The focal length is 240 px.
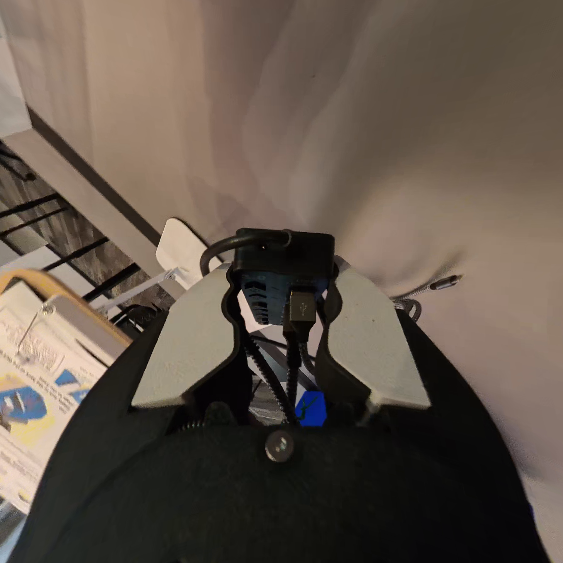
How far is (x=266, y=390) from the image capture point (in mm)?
3072

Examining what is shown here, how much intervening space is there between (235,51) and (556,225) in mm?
246

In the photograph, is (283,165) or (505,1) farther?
(283,165)

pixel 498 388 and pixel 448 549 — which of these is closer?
pixel 448 549

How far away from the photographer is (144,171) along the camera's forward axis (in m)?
0.312

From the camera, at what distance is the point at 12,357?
286 mm

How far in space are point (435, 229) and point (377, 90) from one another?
0.105 metres

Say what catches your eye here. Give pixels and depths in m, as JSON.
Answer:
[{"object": "black USB hub", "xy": [284, 252], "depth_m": 0.105}]

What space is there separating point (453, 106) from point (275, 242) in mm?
137

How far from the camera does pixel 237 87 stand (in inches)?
7.46

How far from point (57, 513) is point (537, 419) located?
0.384m

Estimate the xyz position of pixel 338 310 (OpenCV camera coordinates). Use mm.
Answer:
(22, 11, 92)

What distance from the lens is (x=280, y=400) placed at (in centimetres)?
12.4

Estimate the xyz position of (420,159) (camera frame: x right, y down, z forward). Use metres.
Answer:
(0.094, -0.082, 0.160)

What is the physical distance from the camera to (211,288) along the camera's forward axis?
0.102 m

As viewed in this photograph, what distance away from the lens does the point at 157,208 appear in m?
0.350

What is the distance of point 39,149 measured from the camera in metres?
0.417

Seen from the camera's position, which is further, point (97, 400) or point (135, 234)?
point (135, 234)
